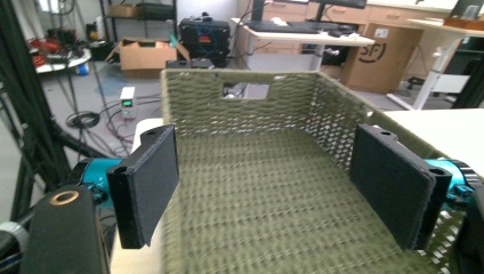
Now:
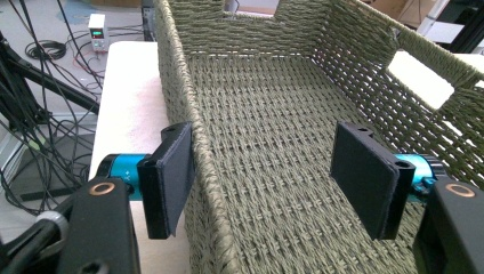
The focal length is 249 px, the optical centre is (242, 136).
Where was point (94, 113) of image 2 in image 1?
hidden
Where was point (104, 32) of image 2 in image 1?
[133, 102]
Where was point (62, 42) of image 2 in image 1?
[97, 112]
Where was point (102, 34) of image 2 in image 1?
[131, 104]
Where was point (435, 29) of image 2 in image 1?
[442, 81]
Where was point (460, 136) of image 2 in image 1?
hidden
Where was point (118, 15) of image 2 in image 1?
[146, 86]
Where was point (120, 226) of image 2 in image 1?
on the gripper
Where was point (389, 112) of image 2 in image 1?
hidden
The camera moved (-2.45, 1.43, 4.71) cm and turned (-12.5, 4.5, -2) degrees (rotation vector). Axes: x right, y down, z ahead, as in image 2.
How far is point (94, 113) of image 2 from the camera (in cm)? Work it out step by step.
Same point in image 1: hidden, so can't triangulate
Depth by eye ≈ 107.2 cm
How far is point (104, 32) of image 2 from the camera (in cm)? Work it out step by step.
Same point in image 1: (133, 102)
Lens distortion: small
With the camera's turn undone = (133, 102) rotated by (12.5, -4.5, 2) degrees = (104, 37)
Shift in y = 37 - 32 = 5 px, too small to triangulate
Depth by eye ≈ 149.0 cm
